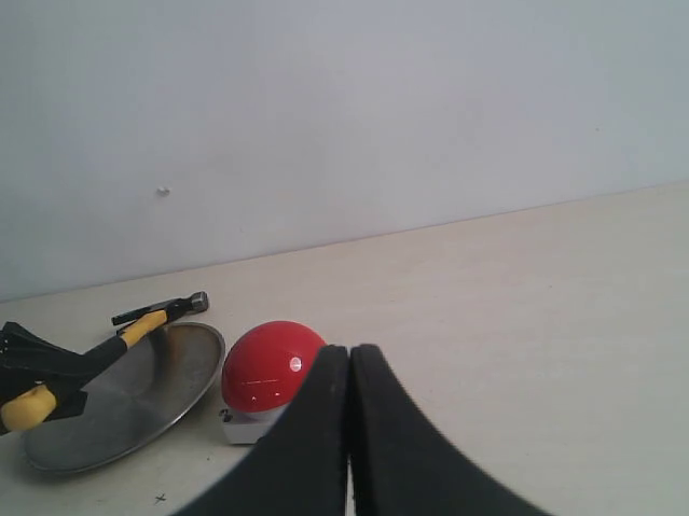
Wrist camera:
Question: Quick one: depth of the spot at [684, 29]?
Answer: ~51.1 centimetres.

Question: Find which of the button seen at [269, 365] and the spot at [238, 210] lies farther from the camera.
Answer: The spot at [238, 210].

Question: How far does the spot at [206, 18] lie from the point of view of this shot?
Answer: ~57.9 centimetres.

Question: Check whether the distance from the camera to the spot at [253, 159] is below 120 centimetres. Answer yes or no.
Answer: Yes.

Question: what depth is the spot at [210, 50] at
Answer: ~59.7 centimetres.

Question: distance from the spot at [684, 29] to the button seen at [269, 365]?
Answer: ~50.2 centimetres.

